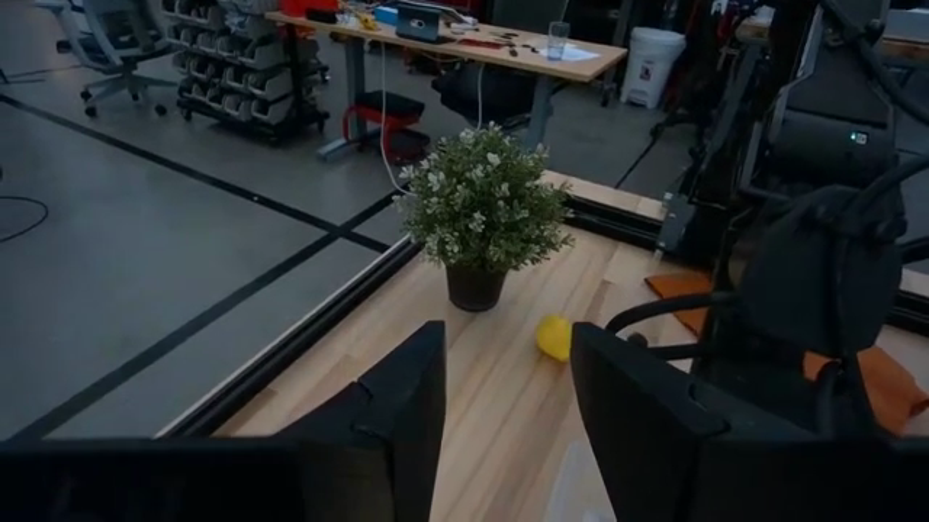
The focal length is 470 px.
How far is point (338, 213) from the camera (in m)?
2.473
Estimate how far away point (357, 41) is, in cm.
299.8
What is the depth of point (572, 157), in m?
3.400
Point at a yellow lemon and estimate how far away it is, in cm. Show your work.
Pixel: (553, 337)
Opposite edges: (553, 315), (553, 358)
Apparent span = 358 - 315 = 43 px
Physical span ~ 5.0 cm
Distance = focal length * physical span / apparent span = 470 * 5.0 / 43 = 54.7 cm
